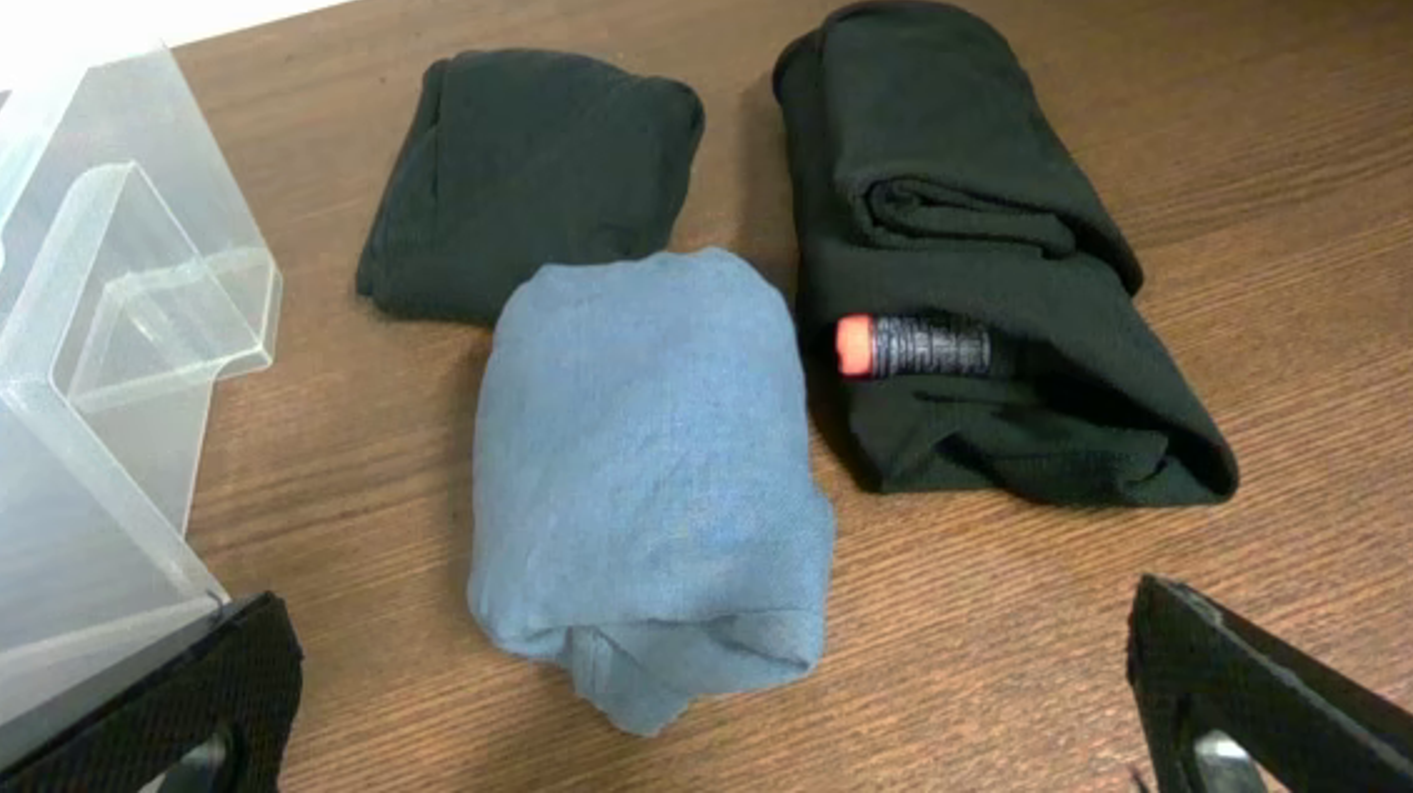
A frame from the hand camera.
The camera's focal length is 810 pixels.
left or right: which way does the light blue cloth at column 651, row 556 go to reach the black cloth at column 951, row 218?
right
From this view, does the light blue cloth at column 651, row 556 appear narrower than 200 millimetres?
yep
In the image, should the light blue cloth at column 651, row 556 move up or down to reach the black cloth at column 951, row 218?
up
